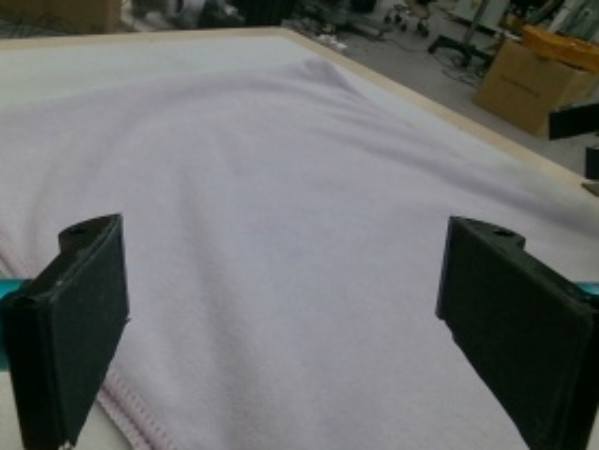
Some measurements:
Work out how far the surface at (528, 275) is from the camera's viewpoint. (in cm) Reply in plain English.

8.2 cm, roughly.

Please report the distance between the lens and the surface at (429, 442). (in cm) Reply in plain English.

Roughly 19.2 cm from the viewpoint.

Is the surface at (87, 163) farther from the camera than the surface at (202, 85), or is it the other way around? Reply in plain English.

Probably the surface at (202, 85).

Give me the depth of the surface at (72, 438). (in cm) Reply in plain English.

The camera is 6.8 cm from the surface at (72, 438).

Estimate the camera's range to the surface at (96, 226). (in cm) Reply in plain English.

Around 8.9 cm.

